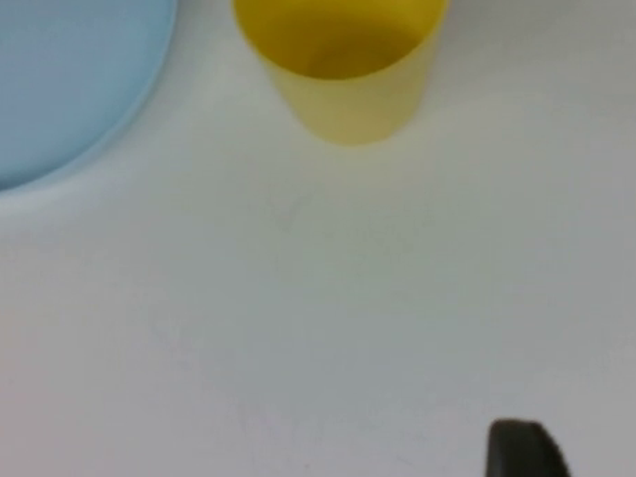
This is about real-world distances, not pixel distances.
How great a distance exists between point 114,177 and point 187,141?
1.50 inches

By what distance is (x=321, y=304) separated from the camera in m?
0.368

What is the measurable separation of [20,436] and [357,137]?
19.9 cm

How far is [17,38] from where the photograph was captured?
1.338ft

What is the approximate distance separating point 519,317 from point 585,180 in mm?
68

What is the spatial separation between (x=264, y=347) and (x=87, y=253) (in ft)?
0.308

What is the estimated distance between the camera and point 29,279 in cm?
38.5

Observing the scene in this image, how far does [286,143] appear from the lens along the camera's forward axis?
1.266ft

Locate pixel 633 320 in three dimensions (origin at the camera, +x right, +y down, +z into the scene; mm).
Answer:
(132, 34, 353)

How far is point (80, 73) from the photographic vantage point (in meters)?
0.401

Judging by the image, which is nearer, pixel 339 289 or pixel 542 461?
pixel 542 461

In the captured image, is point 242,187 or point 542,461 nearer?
point 542,461

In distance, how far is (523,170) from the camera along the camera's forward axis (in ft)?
1.221

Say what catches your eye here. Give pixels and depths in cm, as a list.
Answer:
- cup (342, 24): 38.5 cm
- plate (6, 44): 40.8 cm

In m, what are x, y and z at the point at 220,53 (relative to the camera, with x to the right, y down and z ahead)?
(-0.046, -0.088, 0.399)

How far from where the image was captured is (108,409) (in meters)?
0.368

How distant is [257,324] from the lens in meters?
0.369
